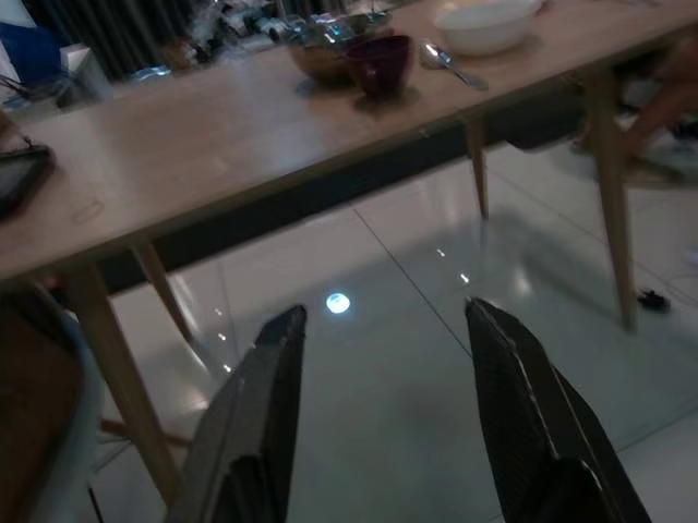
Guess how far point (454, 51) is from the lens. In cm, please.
about 69.7 cm
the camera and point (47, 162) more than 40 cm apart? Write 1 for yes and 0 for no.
1
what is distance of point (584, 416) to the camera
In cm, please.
about 7.3 cm
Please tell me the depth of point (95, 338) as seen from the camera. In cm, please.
about 61.1 cm
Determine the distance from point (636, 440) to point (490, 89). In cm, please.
about 73.7 cm
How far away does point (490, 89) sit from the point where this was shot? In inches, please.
about 22.7 in
